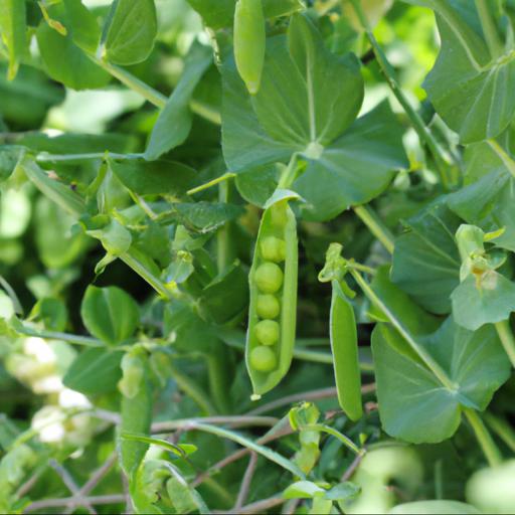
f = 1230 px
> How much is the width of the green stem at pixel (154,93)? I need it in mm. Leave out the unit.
5
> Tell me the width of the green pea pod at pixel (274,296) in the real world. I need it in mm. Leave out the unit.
14
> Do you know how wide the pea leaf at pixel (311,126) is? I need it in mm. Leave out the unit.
53
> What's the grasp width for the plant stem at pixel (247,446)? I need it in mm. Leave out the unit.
3
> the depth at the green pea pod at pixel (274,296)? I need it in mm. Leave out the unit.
390
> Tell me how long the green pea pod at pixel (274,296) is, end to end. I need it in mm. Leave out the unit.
65
